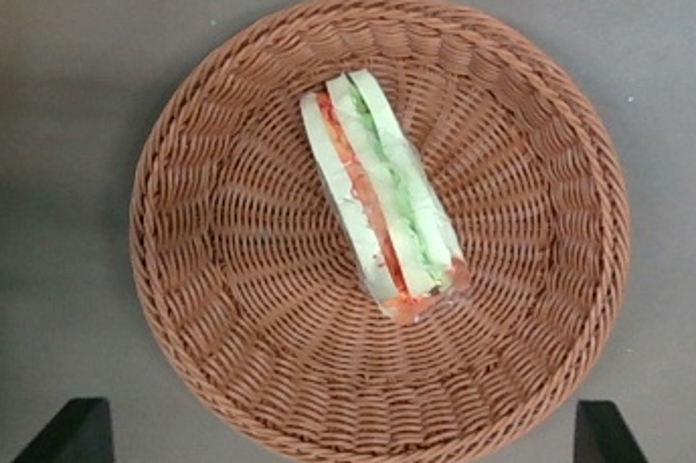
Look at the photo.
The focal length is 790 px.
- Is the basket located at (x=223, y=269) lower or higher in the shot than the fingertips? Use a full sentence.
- The basket located at (x=223, y=269) is higher in the shot.
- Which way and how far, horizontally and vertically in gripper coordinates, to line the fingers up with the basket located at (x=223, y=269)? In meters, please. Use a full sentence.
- It's 0.106 metres left and 0.076 metres down in the gripper's frame.
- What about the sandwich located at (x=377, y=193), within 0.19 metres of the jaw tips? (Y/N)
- N
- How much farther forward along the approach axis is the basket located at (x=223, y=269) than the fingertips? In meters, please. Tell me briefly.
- Around 0.338 metres to go.
